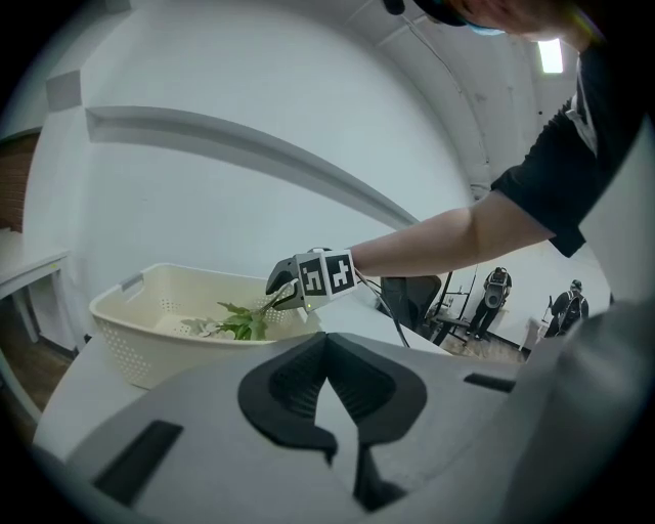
The distance from the camera to the point at (272, 134) is 0.618 metres.
The camera's distance to the point at (210, 228) comes out to 0.699 metres.
The z-distance from the camera to the point at (317, 225) is 1.037 metres.
